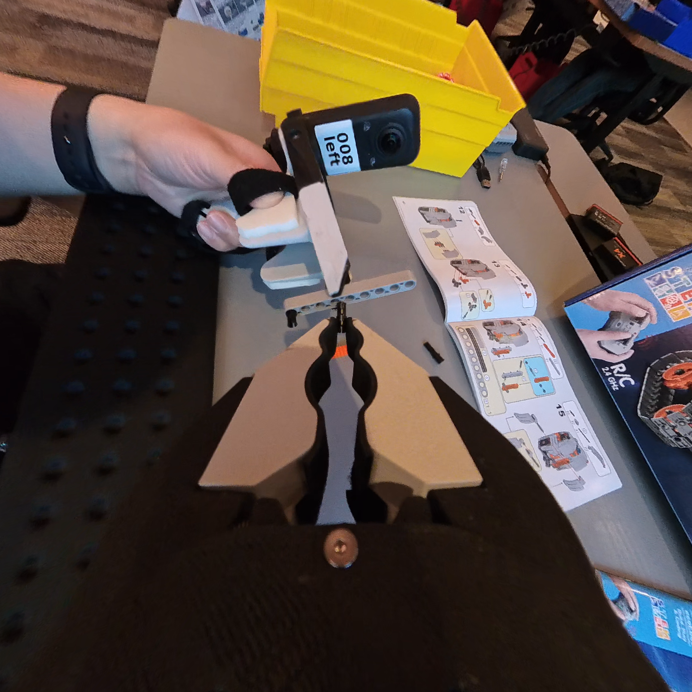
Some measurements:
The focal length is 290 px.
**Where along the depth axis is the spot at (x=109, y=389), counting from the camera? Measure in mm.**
177 millimetres

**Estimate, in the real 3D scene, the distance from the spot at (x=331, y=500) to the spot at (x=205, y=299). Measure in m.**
0.175 metres

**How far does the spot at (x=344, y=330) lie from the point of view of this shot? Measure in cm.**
14.2 centimetres

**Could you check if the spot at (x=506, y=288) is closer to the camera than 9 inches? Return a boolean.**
False

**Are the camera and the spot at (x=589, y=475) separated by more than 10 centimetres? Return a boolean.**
True

